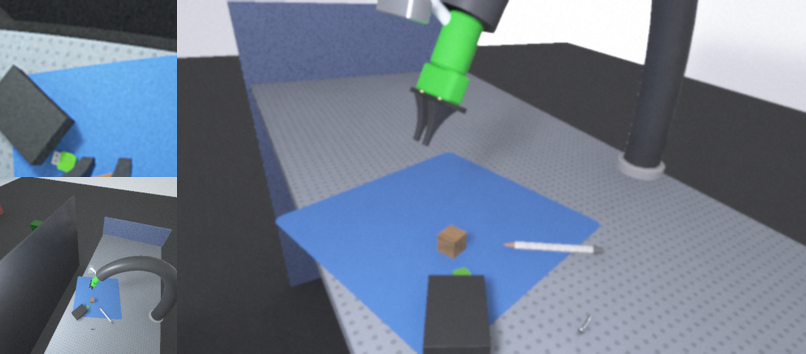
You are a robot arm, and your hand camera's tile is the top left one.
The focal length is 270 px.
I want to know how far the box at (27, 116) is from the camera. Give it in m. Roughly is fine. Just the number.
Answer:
0.29
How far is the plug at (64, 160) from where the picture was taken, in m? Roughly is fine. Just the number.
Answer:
0.29
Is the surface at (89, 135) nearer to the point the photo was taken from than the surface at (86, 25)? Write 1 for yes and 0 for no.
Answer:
1
